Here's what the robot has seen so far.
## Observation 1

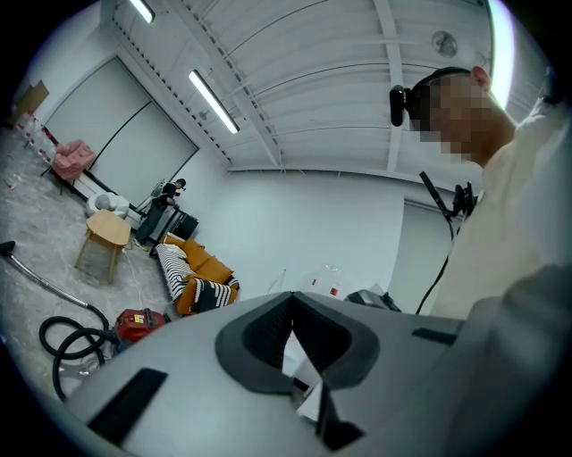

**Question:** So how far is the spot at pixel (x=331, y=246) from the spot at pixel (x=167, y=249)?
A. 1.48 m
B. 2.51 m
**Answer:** B

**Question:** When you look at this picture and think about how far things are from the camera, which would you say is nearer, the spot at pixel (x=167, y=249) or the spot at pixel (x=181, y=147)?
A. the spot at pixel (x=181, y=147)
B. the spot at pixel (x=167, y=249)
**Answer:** B

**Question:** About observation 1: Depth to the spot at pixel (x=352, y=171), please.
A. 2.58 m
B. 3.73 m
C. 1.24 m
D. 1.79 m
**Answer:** D

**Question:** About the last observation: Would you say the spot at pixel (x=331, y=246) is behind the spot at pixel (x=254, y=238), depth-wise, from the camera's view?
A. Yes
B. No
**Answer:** B

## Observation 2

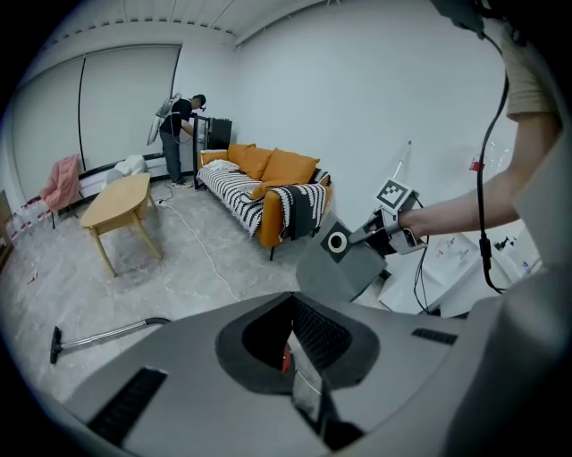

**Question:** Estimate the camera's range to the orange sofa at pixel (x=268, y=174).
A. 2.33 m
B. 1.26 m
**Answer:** B

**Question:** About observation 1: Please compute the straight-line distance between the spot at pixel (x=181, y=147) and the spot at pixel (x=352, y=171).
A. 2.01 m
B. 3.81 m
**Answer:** B

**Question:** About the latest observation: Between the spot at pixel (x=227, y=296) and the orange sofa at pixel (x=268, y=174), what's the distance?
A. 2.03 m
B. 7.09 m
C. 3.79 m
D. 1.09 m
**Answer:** D

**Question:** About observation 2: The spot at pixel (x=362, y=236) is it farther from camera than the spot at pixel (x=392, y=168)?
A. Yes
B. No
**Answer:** B

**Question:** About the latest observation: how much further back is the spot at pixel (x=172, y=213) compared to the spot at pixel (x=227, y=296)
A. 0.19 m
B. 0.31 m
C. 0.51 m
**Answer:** C

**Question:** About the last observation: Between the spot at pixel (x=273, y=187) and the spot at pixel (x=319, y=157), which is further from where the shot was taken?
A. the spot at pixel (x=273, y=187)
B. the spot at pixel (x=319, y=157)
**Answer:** B

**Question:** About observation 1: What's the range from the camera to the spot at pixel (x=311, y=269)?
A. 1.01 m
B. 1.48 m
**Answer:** B

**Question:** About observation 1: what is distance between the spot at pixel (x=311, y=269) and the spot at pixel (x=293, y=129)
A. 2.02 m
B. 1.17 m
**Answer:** A

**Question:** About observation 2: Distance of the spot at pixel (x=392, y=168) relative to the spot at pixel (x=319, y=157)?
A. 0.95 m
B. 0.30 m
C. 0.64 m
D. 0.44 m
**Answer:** C

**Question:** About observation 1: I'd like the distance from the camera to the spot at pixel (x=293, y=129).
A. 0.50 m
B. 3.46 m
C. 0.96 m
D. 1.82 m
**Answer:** D

